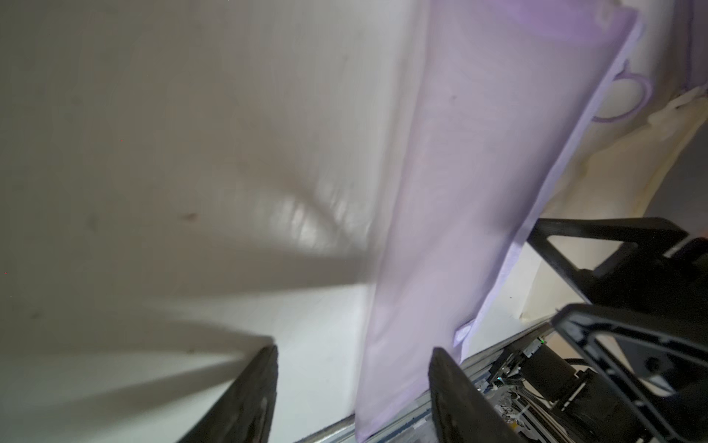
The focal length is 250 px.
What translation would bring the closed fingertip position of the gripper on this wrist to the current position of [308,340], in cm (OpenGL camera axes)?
(-1.9, 0.2, -1.3)

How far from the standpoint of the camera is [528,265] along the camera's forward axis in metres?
0.221

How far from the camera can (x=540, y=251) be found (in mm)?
176

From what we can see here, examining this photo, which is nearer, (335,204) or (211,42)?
(211,42)

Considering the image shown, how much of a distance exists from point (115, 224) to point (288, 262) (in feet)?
0.142

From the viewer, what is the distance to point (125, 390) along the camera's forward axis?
0.242 feet

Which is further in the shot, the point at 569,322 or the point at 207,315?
the point at 569,322

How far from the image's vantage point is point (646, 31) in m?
0.118

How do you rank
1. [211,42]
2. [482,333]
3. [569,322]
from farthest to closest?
[482,333], [569,322], [211,42]

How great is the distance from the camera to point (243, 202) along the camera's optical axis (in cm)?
6.6

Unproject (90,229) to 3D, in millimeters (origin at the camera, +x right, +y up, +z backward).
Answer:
(-55, -2, -52)

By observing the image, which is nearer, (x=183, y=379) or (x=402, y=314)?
(x=183, y=379)

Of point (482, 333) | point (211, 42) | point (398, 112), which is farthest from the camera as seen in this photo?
point (482, 333)

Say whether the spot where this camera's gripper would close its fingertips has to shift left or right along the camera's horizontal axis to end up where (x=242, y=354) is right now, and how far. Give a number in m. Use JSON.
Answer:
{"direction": "left", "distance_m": 0.041}

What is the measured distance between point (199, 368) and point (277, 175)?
6.9 cm

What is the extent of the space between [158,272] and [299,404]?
106mm

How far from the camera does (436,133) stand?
80 millimetres

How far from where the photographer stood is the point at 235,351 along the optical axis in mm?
89

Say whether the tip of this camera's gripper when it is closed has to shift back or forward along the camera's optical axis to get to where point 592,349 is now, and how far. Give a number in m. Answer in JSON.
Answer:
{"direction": "forward", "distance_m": 0.035}

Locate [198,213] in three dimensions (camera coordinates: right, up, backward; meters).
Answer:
(-0.038, 0.002, -0.061)

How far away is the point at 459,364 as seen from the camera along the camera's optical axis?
0.247m

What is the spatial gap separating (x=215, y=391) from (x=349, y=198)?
8.5cm

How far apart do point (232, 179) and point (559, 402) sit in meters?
0.508

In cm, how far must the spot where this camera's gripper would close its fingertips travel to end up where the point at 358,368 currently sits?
6.0

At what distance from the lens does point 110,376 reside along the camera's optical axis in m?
0.069

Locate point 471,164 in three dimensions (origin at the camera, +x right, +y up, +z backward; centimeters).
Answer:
(4.6, 2.0, -9.5)

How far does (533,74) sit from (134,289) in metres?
0.139
